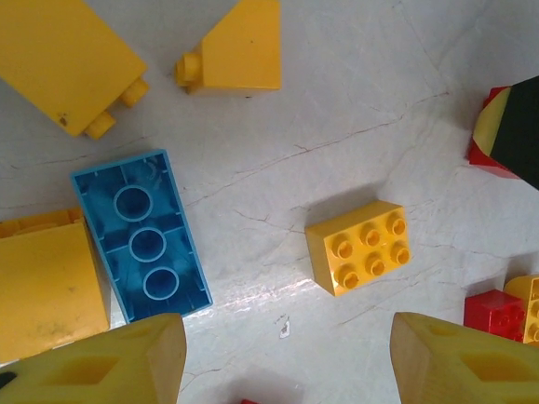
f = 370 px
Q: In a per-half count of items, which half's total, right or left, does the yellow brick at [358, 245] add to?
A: Right.
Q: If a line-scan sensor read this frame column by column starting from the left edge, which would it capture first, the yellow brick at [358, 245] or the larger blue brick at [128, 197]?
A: The larger blue brick.
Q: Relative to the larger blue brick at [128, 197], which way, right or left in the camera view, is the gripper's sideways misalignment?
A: Right.
